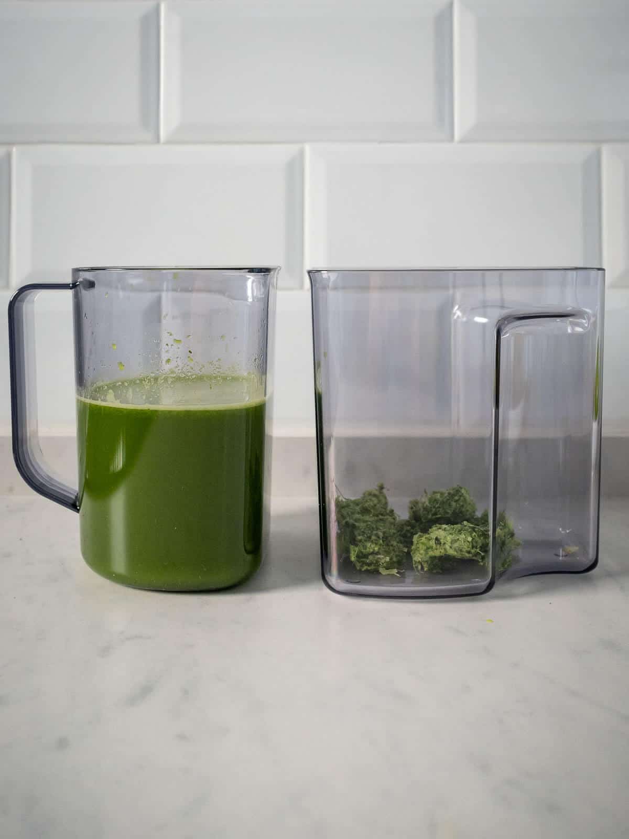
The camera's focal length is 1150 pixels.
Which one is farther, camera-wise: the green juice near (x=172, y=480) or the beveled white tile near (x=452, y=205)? the beveled white tile
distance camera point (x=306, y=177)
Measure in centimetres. Roughly 79.1 centimetres.
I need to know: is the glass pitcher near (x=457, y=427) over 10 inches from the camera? Yes.
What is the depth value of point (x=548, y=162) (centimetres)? Its depth is about 78.8 centimetres.
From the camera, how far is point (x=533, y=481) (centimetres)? That's 61.5 centimetres.
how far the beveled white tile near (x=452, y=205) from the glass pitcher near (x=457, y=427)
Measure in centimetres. Close to 25.3 centimetres.
